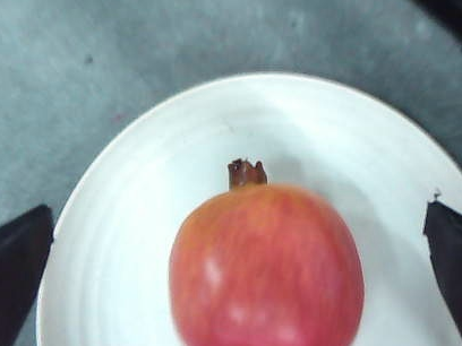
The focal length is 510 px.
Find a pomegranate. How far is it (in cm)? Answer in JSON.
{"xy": [265, 282], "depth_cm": 16.7}
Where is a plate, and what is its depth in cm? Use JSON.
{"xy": [151, 156], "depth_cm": 25.7}
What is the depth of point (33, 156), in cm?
28.4
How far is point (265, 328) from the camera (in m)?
0.163
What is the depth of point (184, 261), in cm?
18.4
